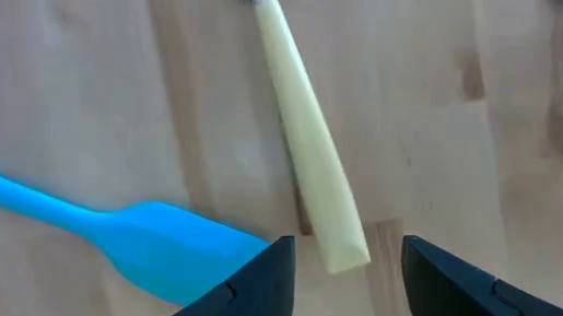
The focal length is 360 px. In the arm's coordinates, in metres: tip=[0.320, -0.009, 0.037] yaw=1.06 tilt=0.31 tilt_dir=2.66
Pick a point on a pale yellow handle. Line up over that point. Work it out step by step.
Pale yellow handle: pixel (325, 187)
Going straight down, the gripper lands at: (350, 237)
Error right in the picture ≈ -0.009 m
Error up in the picture ≈ 0.019 m
Picture right, in the arm's axes = (cos(yaw), sin(yaw)) = (cos(1.06), sin(1.06)) = (0.489, 0.872)
Picture up, in the arm's axes = (-sin(yaw), cos(yaw)) = (-0.872, 0.489)
Move = error right * picture right + error up * picture up = -0.009 * (0.489, 0.872) + 0.019 * (-0.872, 0.489) = (-0.021, 0.001) m
Goal = tip + move = (0.320, -0.009) + (-0.021, 0.001) = (0.299, -0.008) m
Length of the move = sqrt((-0.021)^2 + 0.001^2) = 0.021 m
Lined up before moving (within 0.02 m)? 0.021 >= 0.02, so no
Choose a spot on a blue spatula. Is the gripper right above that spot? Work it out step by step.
Blue spatula: pixel (176, 252)
Going straight down, the gripper lands at: (350, 237)
Error right in the picture ≈ -0.071 m
Error up in the picture ≈ -0.008 m
Picture right, in the arm's axes = (cos(yaw), sin(yaw)) = (cos(1.06), sin(1.06)) = (0.489, 0.872)
Picture up, in the arm's axes = (-sin(yaw), cos(yaw)) = (-0.872, 0.489)
Move = error right * picture right + error up * picture up = -0.071 * (0.489, 0.872) + (-0.008) * (-0.872, 0.489) = (-0.028, -0.066) m
Goal = tip + move = (0.320, -0.009) + (-0.028, -0.066) = (0.292, -0.075) m
Length of the move = sqrt((-0.028)^2 + (-0.066)^2) = 0.072 m
Lined up (within 0.02 m)? 0.072 >= 0.02, so no
